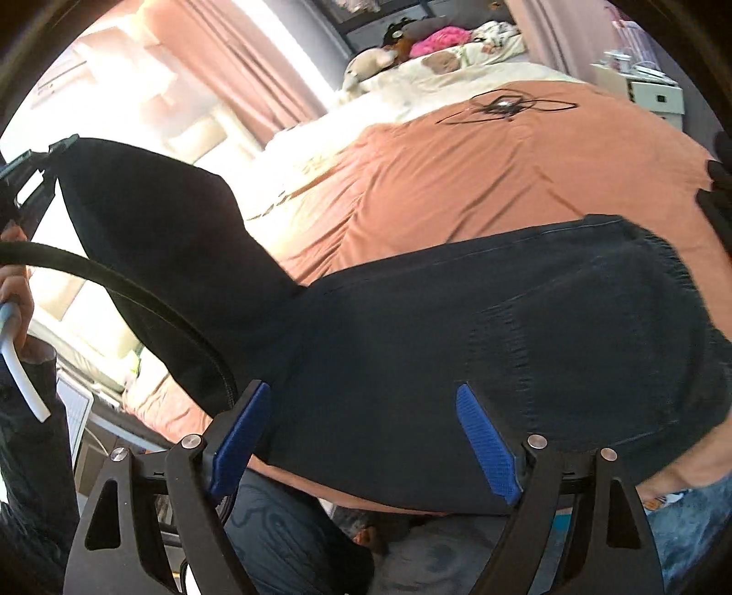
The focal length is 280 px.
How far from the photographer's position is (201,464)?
6.2cm

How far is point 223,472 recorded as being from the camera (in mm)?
63

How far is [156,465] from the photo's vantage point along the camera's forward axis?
0.192 feet

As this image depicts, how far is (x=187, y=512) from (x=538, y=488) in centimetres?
8.3

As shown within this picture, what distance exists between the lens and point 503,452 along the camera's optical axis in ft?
0.222

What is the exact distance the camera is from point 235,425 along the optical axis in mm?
79

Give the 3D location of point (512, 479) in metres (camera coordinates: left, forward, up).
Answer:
(-0.040, 0.058, -0.047)

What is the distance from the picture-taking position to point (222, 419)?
3.17 inches

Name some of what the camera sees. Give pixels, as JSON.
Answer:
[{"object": "pants", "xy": [481, 348]}, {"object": "black strap", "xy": [115, 284]}, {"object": "cable", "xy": [506, 106]}, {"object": "duvet", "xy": [481, 174]}]

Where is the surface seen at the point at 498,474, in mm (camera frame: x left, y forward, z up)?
(-41, 68, -51)

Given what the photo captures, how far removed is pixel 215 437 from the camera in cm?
7.2

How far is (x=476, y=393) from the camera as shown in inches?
3.89
